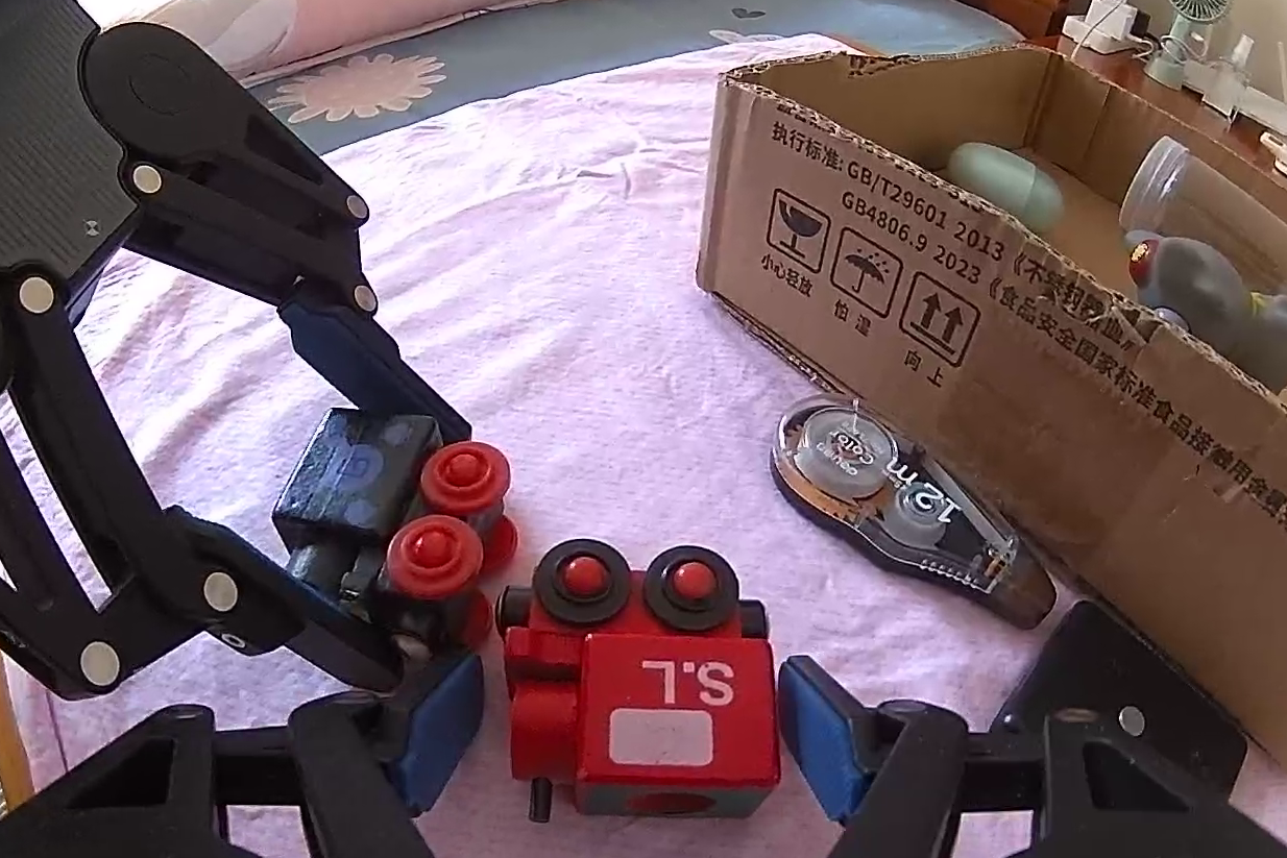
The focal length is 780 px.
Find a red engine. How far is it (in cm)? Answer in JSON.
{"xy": [637, 677], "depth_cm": 13.0}
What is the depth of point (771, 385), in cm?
23.0
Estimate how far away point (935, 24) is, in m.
0.787
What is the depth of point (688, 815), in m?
0.140
